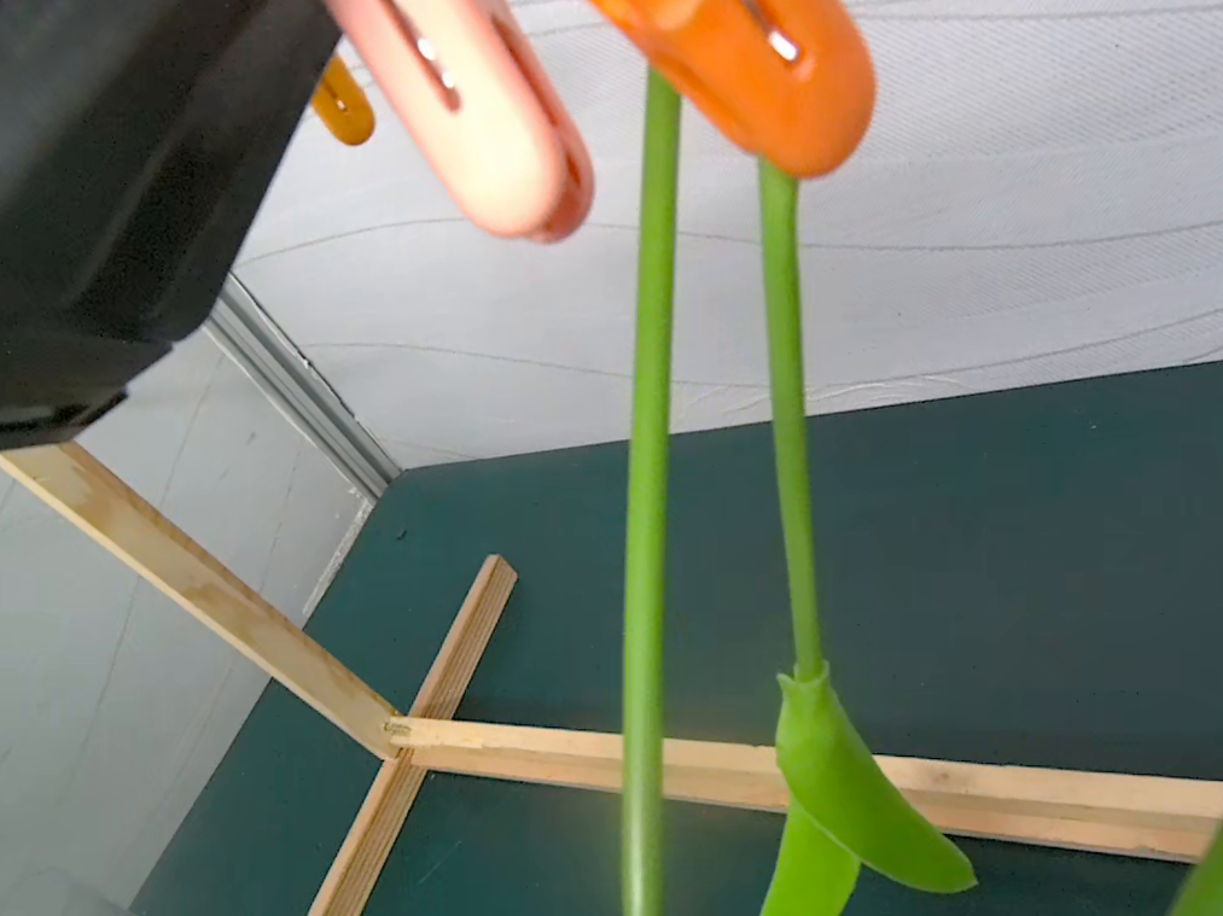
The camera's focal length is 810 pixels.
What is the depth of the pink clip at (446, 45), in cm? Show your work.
Physical size ≈ 1.7 cm
Edges: (374, 84), (508, 12)
Size in the image = √((508 - 374)² + (84 - 12)²) = 152 px
Depth = focal length × physical size / size in the image = 810 × 1.7 / 152 = 9.1 cm
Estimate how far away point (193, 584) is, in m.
0.367
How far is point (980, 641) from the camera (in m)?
0.388
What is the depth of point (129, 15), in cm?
7.5
